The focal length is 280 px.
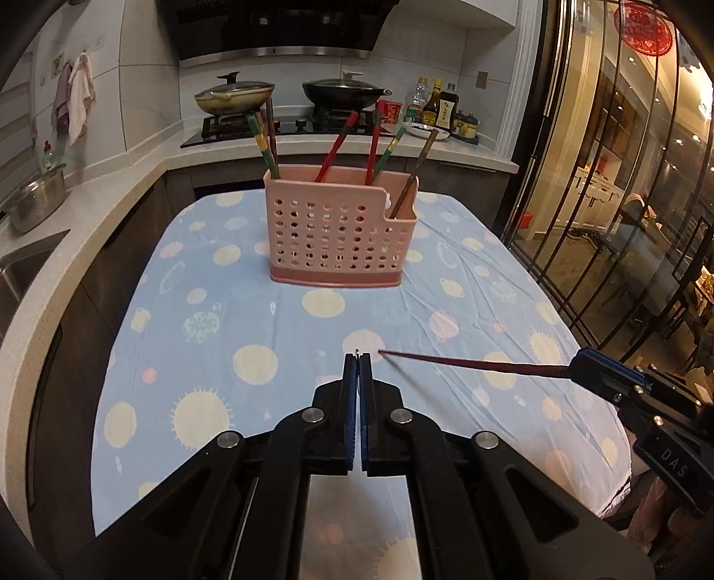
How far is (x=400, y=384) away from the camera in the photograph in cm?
27.6

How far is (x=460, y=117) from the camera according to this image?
3.490ft

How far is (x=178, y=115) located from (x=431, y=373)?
4.781 ft

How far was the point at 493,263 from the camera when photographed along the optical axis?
0.470 metres

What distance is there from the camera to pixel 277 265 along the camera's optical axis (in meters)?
0.354

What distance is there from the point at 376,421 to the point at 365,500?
0.175 meters

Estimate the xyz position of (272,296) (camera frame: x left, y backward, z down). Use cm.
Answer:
(11.1, -34.6, 0.8)

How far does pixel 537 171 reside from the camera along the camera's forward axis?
0.881m

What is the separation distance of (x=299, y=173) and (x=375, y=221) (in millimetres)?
117

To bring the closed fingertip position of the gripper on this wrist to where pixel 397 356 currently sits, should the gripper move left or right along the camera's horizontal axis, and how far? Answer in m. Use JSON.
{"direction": "right", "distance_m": 0.045}

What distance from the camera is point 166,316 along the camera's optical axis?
0.294 metres

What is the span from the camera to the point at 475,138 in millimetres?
1078

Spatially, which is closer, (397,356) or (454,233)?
(397,356)

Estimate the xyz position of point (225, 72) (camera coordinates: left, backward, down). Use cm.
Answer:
(61.7, -86.3, -101.4)

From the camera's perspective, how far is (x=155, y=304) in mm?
304

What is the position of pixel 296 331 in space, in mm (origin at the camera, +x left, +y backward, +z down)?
(71, -311, 48)

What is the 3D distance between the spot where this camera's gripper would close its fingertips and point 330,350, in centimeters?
17.4

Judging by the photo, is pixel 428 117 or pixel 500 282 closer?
pixel 500 282

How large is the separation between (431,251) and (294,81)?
114.6 cm

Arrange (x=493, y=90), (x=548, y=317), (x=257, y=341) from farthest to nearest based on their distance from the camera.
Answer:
(x=493, y=90) > (x=548, y=317) > (x=257, y=341)

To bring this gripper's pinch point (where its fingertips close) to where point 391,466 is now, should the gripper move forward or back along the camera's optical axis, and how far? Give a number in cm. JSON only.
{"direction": "back", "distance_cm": 6.6}

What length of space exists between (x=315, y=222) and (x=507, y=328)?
29.9 cm

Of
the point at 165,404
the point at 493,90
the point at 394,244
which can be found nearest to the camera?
the point at 165,404

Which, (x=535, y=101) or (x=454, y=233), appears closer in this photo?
(x=454, y=233)

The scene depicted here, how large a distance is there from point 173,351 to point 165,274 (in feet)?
0.503

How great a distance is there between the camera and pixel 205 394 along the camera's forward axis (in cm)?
23.5

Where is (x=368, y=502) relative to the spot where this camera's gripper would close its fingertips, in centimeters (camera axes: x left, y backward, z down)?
(-0.9, -5.3, 14.8)
